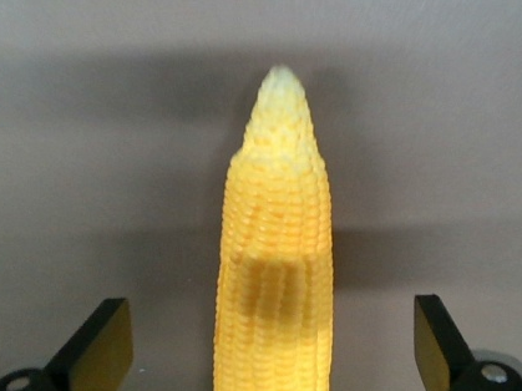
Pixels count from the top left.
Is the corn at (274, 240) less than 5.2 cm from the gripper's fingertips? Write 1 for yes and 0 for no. 1
